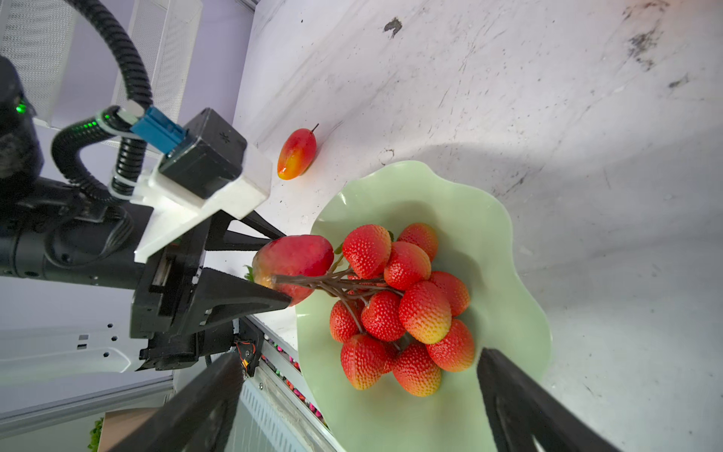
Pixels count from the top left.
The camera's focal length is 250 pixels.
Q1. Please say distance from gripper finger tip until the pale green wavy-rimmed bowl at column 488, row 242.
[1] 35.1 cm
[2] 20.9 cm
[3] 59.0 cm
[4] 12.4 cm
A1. [4] 12.4 cm

